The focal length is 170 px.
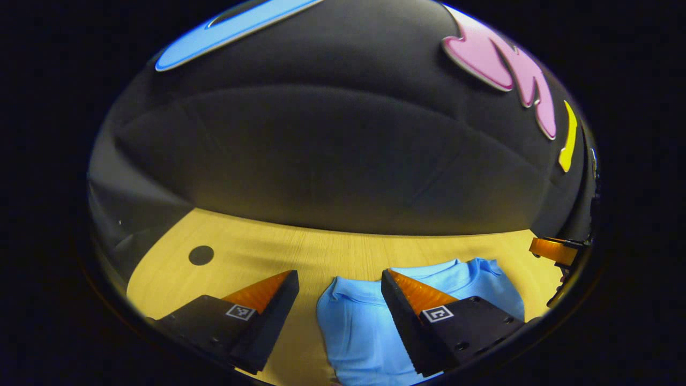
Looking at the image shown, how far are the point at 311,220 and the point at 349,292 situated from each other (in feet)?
0.468

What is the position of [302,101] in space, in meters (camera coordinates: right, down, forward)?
(-0.041, -0.101, 0.135)

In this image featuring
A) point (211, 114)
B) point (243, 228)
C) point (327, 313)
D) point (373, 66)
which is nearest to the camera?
point (373, 66)

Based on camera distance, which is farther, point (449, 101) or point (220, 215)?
point (220, 215)

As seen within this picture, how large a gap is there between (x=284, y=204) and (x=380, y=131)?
0.178 metres

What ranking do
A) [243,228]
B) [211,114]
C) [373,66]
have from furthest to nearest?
[243,228]
[211,114]
[373,66]

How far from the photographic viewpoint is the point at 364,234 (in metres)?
0.317

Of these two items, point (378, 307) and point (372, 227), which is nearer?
point (378, 307)

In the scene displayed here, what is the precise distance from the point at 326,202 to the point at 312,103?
0.498ft

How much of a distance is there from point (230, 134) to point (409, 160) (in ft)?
0.689

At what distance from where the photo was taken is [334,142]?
0.170m

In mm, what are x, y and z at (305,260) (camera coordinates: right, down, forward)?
(-63, 111, 244)

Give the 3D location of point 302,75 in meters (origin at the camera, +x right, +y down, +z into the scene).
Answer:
(-0.040, -0.123, 0.115)

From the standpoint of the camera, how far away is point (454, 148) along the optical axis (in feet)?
0.549

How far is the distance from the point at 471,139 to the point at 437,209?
0.450ft

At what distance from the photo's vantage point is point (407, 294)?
3.75 inches

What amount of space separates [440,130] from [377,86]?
0.084 meters

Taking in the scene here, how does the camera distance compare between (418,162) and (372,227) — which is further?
(372,227)

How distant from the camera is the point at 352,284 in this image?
0.207m

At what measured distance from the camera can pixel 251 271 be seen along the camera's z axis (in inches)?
8.02

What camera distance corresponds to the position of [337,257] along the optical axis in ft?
0.854

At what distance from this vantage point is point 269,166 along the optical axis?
195mm

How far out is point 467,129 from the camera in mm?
147
